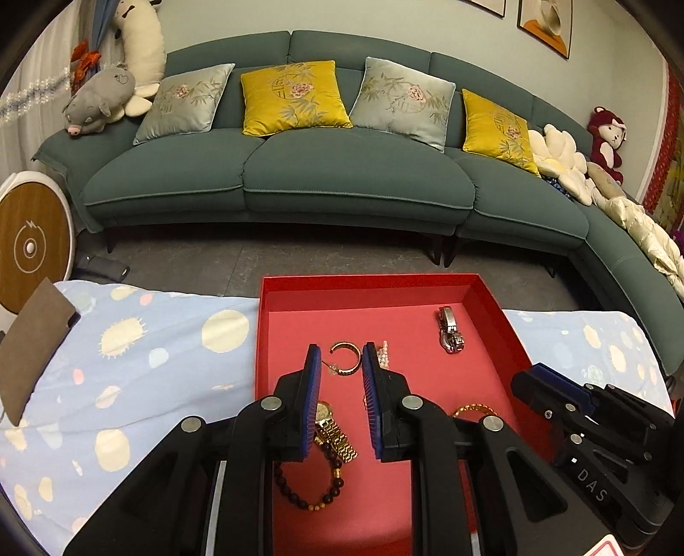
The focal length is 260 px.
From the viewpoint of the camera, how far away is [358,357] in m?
0.244

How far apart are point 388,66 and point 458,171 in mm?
617

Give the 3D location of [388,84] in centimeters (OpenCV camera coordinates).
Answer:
(18.6, -84.6, 85.4)

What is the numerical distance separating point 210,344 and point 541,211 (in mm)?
1065

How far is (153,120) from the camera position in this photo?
74.8 cm

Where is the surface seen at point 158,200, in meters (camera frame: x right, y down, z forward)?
(-0.571, -0.270, 0.642)

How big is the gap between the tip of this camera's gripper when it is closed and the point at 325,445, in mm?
101

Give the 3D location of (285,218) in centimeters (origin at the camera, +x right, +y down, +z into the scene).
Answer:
(-17.7, -21.1, 77.7)

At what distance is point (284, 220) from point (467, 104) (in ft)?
3.403

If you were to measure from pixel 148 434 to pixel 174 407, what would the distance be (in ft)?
0.125

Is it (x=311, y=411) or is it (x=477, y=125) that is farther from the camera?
(x=477, y=125)

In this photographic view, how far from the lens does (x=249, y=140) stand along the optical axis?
77.4cm

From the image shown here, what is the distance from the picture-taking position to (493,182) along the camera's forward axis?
75.7 centimetres

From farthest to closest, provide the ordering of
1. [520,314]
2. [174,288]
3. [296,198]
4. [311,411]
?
[174,288]
[296,198]
[520,314]
[311,411]

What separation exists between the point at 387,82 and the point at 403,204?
631 mm

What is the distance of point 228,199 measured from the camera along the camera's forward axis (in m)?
0.691

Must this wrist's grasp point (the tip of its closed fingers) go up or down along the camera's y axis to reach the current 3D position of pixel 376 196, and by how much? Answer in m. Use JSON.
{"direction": "up", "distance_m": 0.288}

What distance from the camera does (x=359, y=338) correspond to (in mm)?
262

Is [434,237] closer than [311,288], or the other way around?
[311,288]

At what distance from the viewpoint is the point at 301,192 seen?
685 mm

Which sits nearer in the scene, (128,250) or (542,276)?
(128,250)

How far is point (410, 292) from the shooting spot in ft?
0.934

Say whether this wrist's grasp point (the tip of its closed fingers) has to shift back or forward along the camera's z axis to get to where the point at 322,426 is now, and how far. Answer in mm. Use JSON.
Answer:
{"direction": "forward", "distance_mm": 56}

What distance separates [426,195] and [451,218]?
0.425 ft

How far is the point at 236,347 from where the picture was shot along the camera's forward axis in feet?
0.772

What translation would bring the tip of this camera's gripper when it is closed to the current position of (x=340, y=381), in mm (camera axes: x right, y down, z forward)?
(-3, 49, 96)

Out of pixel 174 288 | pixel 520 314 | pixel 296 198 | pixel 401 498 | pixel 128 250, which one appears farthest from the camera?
pixel 128 250
